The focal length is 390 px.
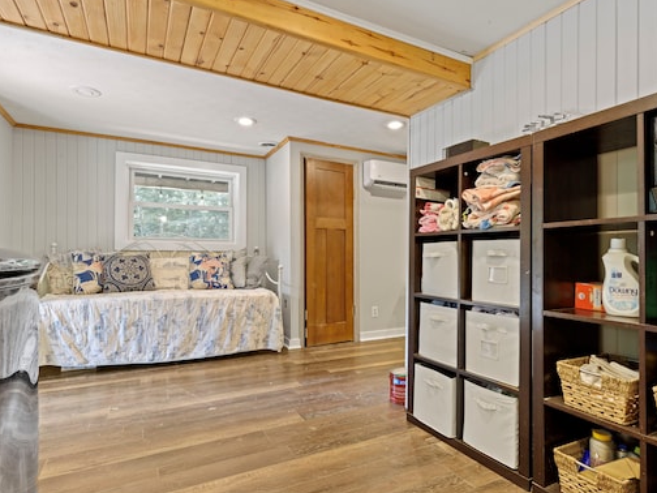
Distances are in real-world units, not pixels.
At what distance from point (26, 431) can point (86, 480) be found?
944 mm

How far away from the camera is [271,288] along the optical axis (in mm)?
4487

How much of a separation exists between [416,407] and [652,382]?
4.13ft

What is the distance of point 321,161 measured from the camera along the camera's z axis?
4.30 metres

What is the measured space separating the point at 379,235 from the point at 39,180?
351cm

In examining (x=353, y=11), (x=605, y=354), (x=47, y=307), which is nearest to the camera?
(x=605, y=354)

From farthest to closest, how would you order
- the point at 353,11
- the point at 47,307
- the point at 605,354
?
1. the point at 47,307
2. the point at 353,11
3. the point at 605,354

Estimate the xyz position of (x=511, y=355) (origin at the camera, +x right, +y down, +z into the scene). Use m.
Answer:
(0.82, 0.49, 1.67)

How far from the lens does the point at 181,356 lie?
11.9 feet

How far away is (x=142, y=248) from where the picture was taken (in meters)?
4.30

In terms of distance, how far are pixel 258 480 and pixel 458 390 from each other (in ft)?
3.45

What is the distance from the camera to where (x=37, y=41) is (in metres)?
2.22

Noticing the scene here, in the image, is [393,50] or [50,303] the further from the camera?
[50,303]

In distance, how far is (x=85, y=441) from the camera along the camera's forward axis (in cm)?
216

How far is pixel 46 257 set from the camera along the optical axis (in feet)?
12.9

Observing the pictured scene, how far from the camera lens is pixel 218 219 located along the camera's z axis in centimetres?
468

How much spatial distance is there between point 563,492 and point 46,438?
2.58 meters

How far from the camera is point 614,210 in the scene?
1.58 m

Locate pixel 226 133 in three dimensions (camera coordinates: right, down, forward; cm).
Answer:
(-100, -111, 391)

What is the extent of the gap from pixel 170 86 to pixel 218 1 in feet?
4.21

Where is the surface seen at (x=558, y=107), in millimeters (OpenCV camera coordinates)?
(1094, -656, 1782)

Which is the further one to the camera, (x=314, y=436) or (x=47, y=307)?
(x=47, y=307)

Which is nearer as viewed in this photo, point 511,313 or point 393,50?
point 511,313
